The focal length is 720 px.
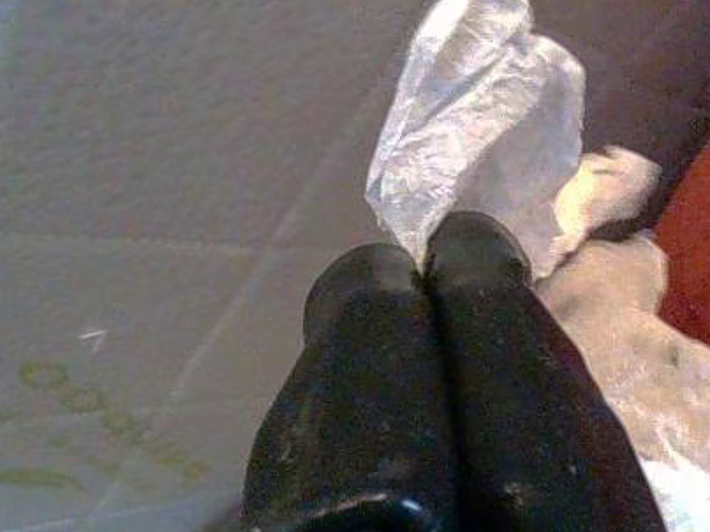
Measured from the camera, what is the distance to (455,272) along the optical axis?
8.3 cm

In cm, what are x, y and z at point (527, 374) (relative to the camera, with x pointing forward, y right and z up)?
(6.2, 1.5, -1.0)

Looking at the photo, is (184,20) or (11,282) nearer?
(184,20)

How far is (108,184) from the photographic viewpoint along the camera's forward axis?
0.186m

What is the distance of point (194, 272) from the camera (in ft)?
0.744

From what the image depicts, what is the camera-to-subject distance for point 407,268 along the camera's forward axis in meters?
0.082

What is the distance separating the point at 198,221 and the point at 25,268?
0.047m

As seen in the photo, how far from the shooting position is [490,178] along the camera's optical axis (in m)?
0.104

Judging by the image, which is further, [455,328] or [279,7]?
[279,7]

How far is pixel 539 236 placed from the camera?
4.51 inches

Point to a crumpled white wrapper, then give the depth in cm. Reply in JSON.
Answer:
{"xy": [497, 106], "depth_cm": 10.1}

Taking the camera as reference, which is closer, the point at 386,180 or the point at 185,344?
the point at 386,180

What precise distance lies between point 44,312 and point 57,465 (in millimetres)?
101

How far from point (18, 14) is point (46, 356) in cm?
11.8

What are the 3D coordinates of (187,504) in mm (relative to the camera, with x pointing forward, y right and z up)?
(373, -88, -127)

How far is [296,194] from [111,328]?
0.245 ft

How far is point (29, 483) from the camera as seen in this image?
28.8 cm

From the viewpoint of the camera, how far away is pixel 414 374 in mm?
61
